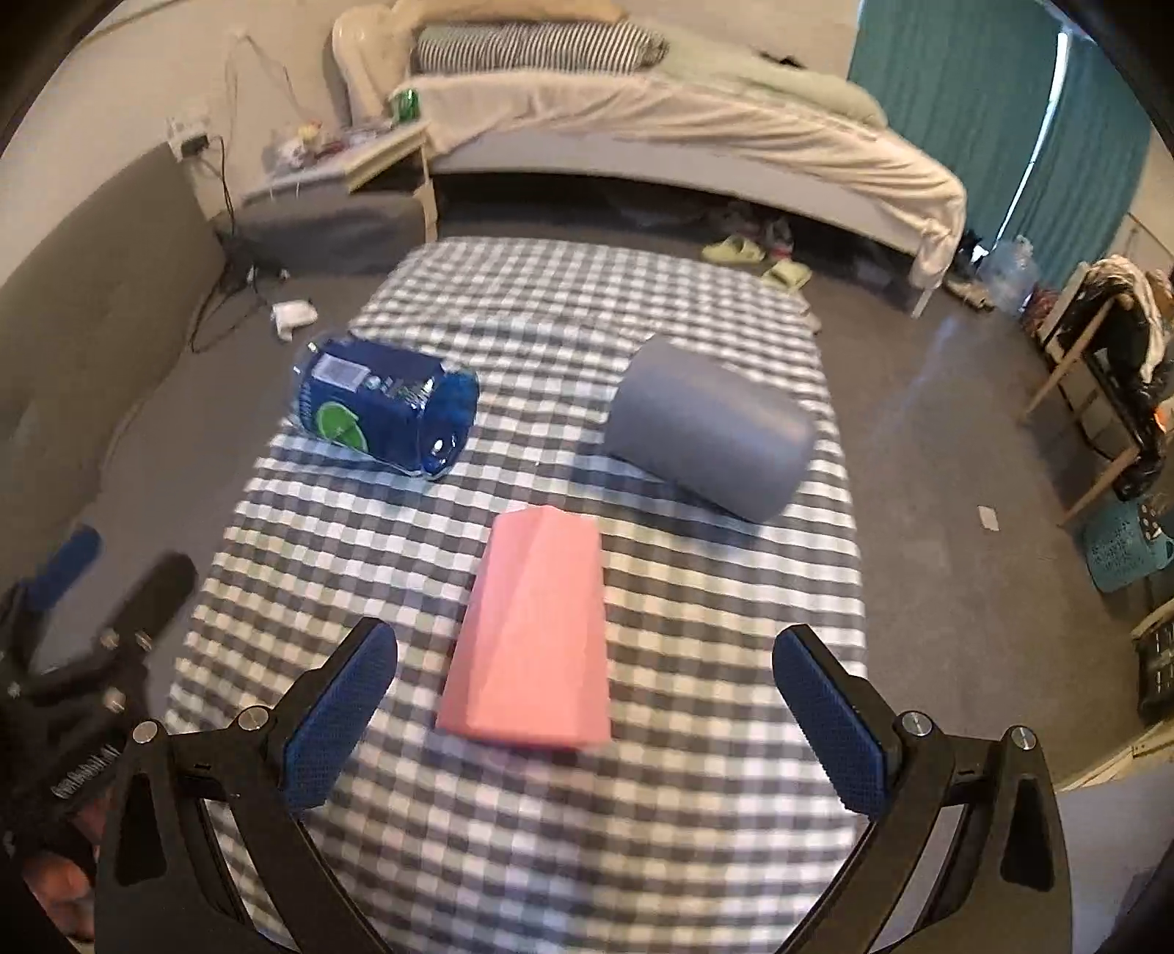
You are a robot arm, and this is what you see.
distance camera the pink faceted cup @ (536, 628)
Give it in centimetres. around 16 centimetres
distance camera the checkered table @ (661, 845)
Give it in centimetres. around 16 centimetres
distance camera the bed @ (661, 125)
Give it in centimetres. around 101 centimetres
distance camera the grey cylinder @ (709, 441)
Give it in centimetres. around 21 centimetres
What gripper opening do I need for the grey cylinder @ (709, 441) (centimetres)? around 7 centimetres
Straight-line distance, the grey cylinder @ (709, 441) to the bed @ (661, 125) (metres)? around 1.34 metres
